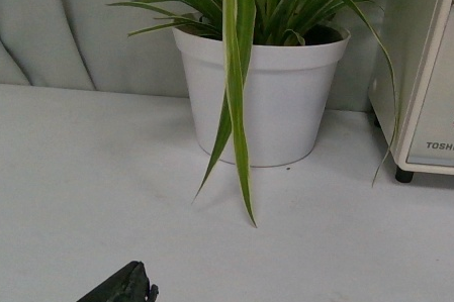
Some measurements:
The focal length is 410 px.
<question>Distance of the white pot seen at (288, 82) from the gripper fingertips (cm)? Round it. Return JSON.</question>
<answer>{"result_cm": 29}</answer>
